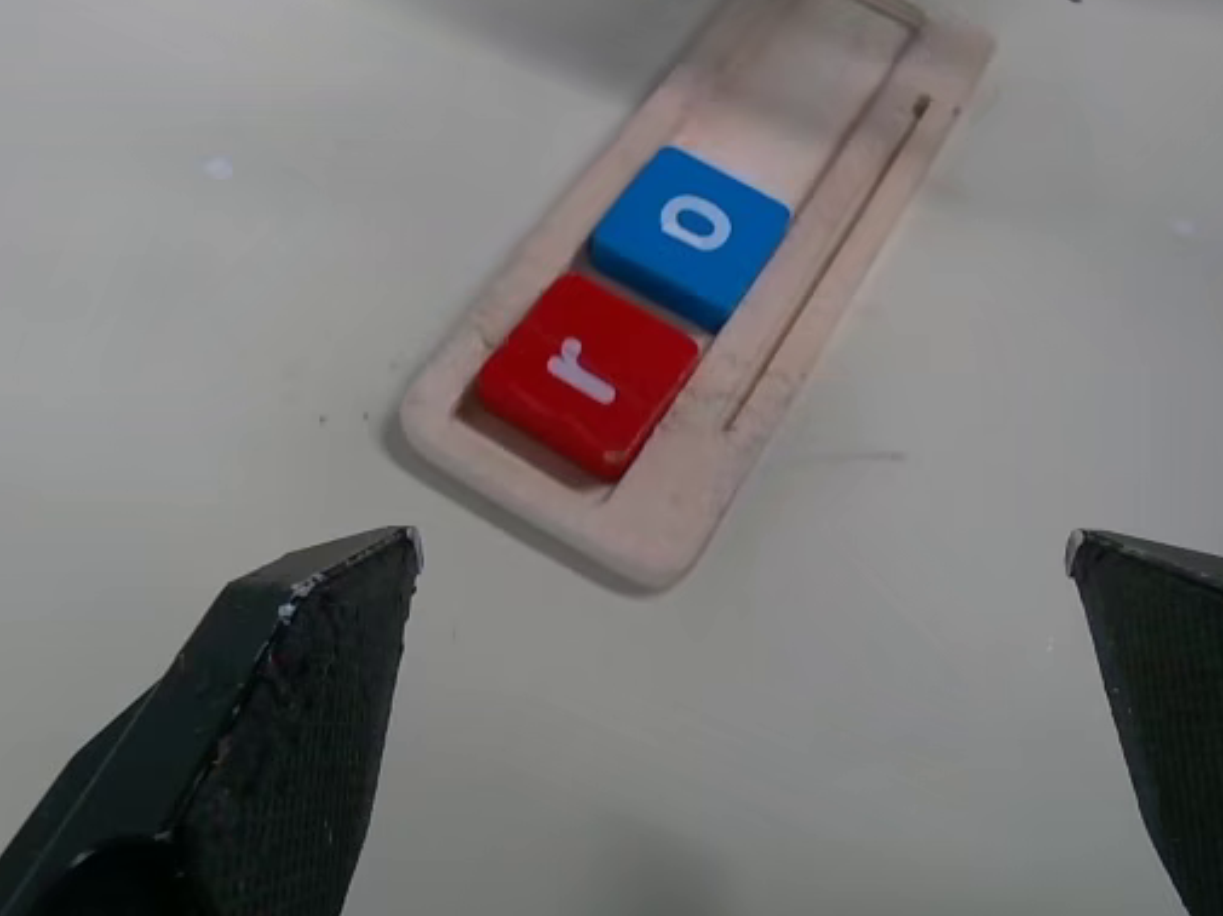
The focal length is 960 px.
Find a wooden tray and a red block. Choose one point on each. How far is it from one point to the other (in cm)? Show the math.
Wooden tray: pixel (822, 88), depth ≈ 21.5 cm
Red block: pixel (592, 367), depth ≈ 17.3 cm
Offset across the image ≈ 8.4 cm
Depth offset = 21.5 − 17.3 = 4.2 cm
Distance = √(offset across the image² + depth offset²) = √(8.4² + 4.2²) = 9.4 cm
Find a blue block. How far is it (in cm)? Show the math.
Position in the image: (688, 236)
Opposite edges: (621, 198), (759, 275)
Span in the image = √((759 − 621)² + (275 − 198)²) = 158 px
Real span ≈ 3.1 cm
Distance from the camera = focal length × real span ÷ span in the image = 960 × 3.1 ÷ 158 = 18.8 cm
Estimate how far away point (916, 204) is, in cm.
20.9
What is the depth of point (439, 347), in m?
0.18
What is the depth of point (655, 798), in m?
0.15
